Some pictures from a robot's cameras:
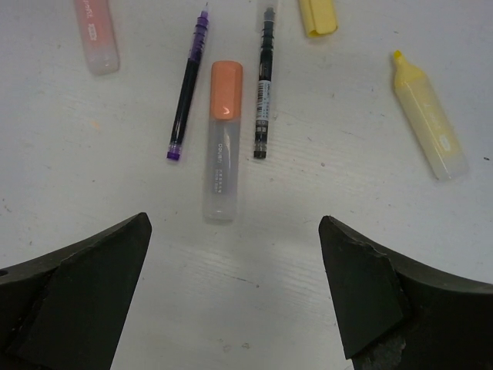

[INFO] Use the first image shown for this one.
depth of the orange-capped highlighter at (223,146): 9 inches
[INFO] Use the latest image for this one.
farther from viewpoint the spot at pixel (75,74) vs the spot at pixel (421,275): the spot at pixel (75,74)
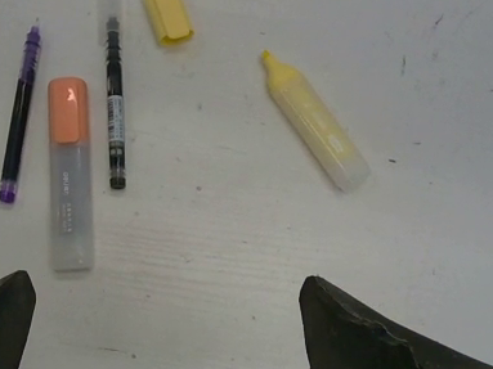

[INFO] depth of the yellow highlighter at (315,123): 13 inches
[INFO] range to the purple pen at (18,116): 12 inches
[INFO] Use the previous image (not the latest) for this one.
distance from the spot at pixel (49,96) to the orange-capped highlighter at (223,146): 6 inches
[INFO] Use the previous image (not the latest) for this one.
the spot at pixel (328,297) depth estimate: 9 inches
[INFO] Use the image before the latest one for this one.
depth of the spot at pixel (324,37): 9 inches
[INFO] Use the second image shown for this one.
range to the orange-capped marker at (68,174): 11 inches
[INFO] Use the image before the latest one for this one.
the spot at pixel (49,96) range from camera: 9 inches
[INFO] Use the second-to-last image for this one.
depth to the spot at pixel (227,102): 9 inches
